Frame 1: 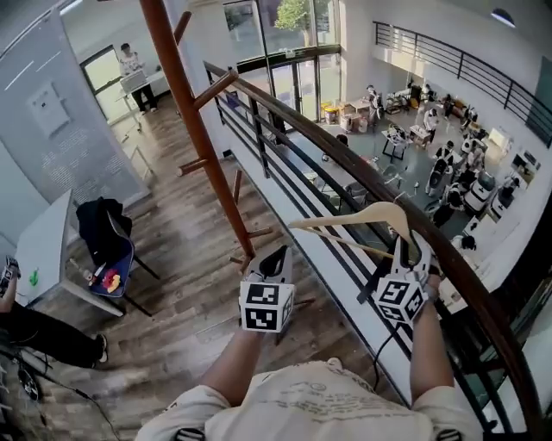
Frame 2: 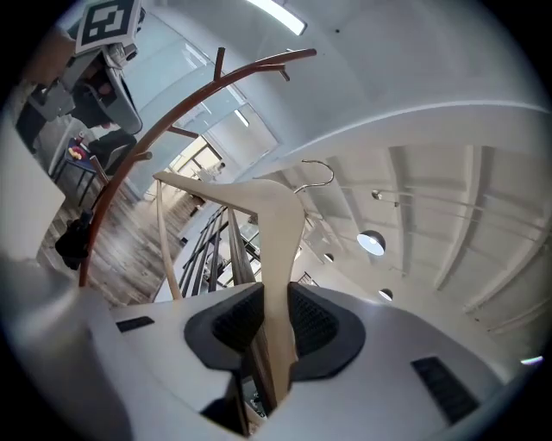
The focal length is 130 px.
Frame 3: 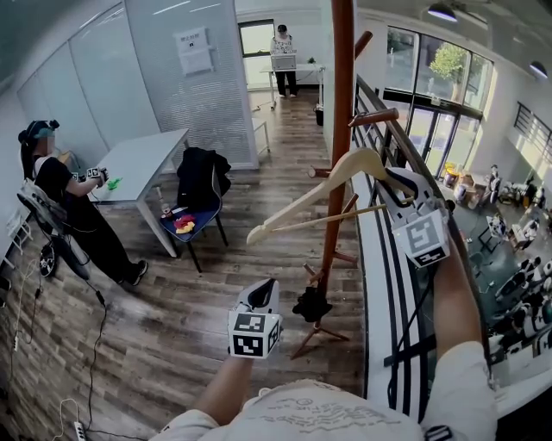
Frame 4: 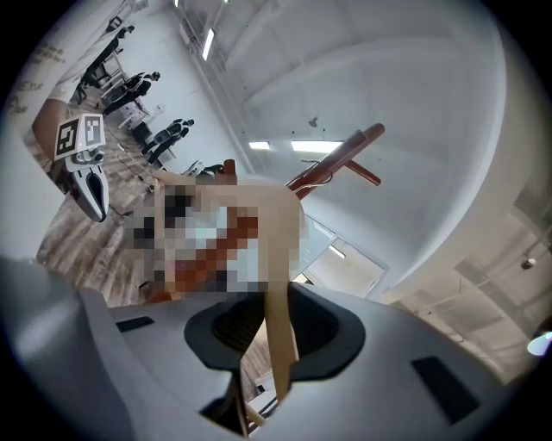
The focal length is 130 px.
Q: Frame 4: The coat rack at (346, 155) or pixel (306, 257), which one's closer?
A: the coat rack at (346, 155)
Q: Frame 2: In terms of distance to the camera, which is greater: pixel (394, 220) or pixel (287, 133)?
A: pixel (394, 220)
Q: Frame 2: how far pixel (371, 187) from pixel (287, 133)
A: 2.28 metres
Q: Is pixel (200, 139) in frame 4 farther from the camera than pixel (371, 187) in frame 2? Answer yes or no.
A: yes
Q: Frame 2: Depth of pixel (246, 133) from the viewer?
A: 4.02 metres
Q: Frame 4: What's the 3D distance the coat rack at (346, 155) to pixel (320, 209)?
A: 2.63 metres
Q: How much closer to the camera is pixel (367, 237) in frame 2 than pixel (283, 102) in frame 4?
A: 0.74 metres
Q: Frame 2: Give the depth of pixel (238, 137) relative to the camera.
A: 3.99 metres
